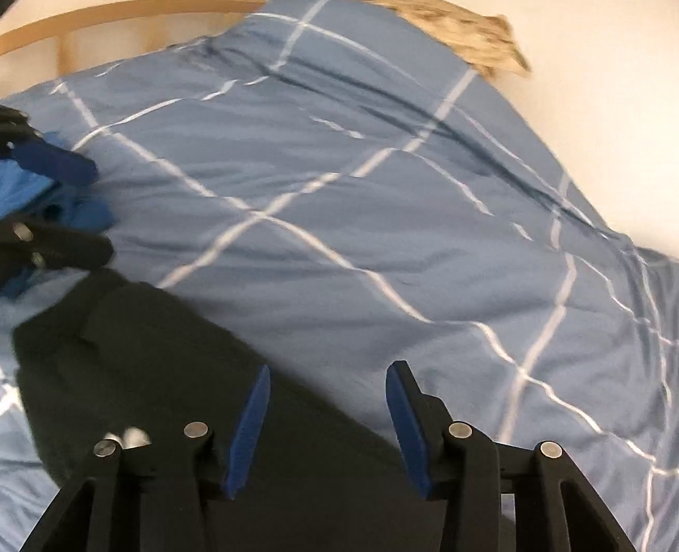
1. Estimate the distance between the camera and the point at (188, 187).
31.2 cm
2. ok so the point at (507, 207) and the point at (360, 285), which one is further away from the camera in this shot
The point at (507, 207)
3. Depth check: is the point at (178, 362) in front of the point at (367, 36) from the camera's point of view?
Yep
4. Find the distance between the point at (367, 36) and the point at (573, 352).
63.5 cm
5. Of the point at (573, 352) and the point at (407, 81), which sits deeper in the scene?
The point at (407, 81)
